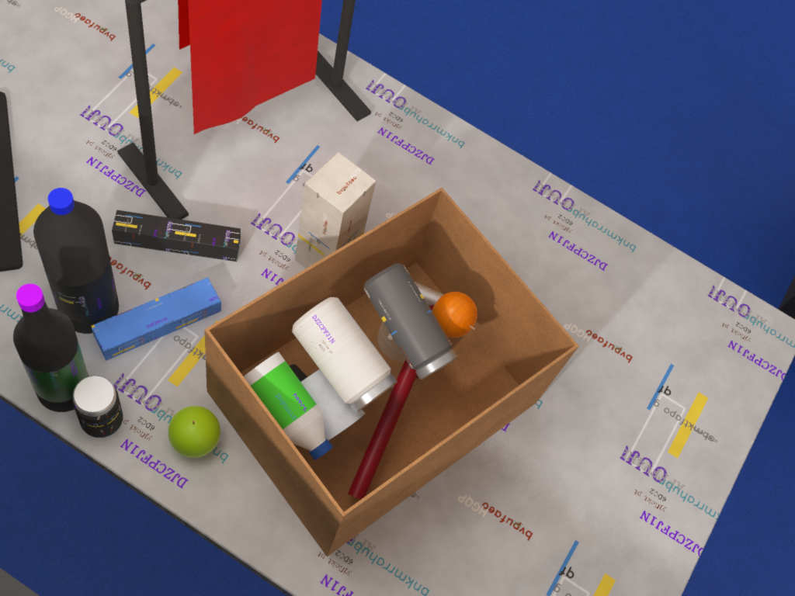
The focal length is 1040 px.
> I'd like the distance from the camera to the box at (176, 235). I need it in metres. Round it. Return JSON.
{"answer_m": 1.6}
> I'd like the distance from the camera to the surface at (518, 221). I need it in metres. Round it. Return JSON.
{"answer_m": 1.7}
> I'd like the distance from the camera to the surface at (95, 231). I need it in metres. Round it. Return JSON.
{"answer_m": 1.3}
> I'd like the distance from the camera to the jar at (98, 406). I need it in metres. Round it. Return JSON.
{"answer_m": 1.4}
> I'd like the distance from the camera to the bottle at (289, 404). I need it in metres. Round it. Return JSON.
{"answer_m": 1.3}
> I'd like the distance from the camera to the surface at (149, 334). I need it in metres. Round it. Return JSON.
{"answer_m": 1.5}
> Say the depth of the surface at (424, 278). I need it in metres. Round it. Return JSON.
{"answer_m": 1.7}
